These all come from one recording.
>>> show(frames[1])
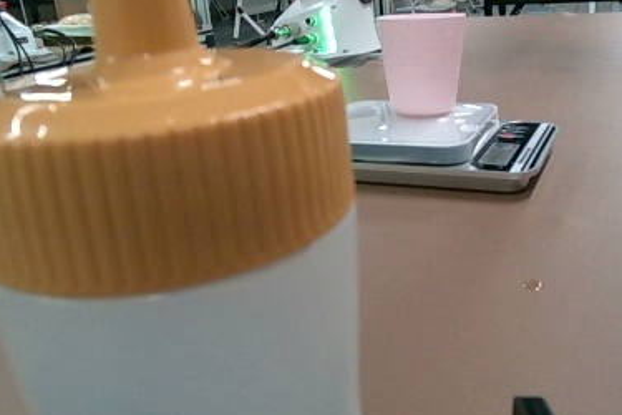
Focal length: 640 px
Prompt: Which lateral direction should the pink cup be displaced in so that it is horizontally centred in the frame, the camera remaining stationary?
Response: left

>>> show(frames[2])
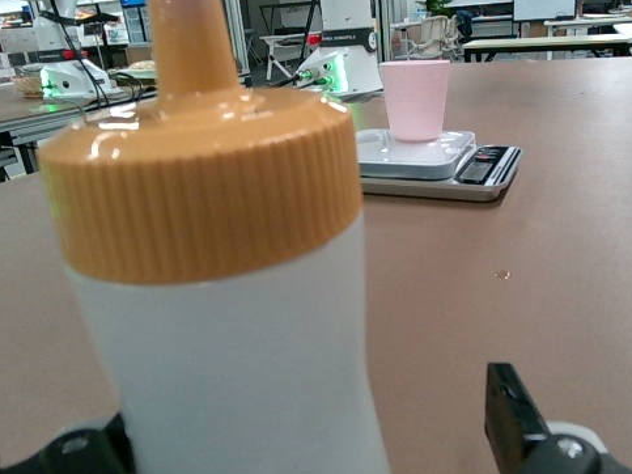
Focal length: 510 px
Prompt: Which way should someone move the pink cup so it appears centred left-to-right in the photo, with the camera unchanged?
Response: left

